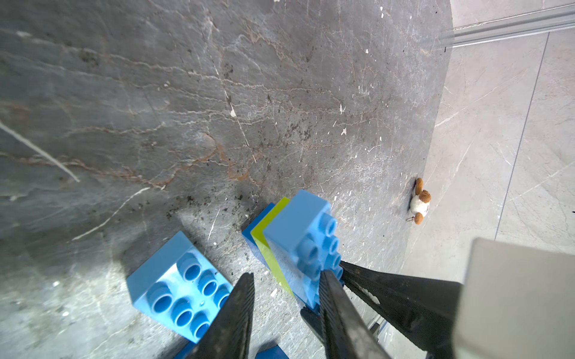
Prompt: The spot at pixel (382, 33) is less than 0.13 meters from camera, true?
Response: no

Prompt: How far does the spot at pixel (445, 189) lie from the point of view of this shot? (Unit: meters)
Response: 0.597 meters

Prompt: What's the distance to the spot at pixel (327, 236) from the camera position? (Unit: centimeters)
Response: 12.1 centimeters

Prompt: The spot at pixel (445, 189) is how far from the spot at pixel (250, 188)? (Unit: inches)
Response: 26.6 inches

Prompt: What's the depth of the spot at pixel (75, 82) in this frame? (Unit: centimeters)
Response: 7.5 centimeters

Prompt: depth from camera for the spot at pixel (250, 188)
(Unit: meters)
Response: 0.144 meters

